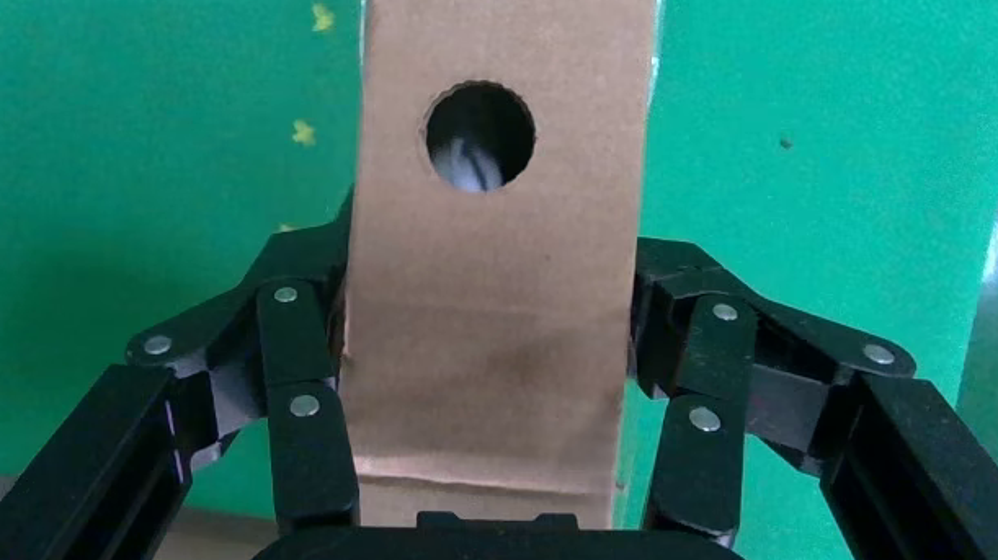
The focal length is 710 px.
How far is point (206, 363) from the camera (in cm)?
10.4
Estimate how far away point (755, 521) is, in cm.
37.7
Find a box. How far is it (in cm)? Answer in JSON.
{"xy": [507, 118], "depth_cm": 12.0}
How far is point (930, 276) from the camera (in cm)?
40.1
